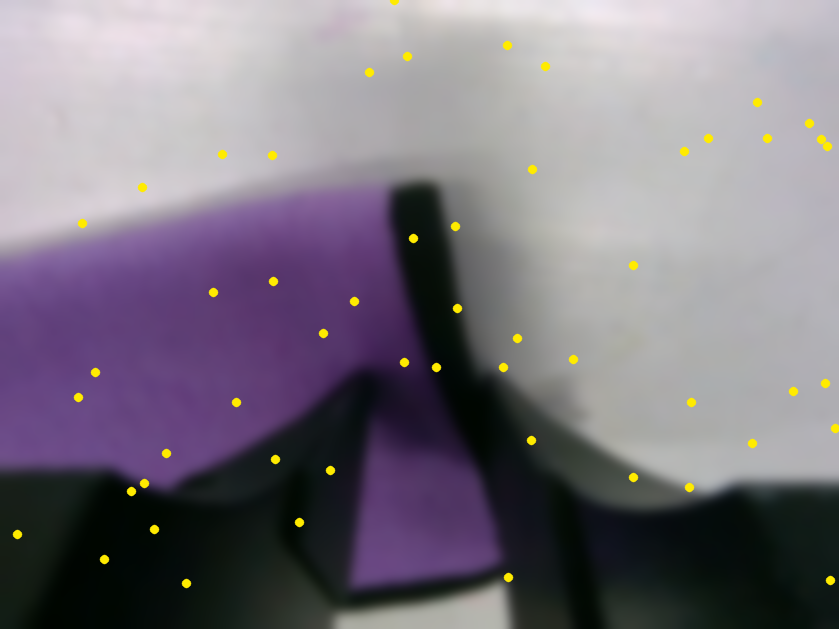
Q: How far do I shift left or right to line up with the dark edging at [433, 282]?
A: 0.2 cm right
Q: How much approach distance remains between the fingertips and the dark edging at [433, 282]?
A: 0.9 cm
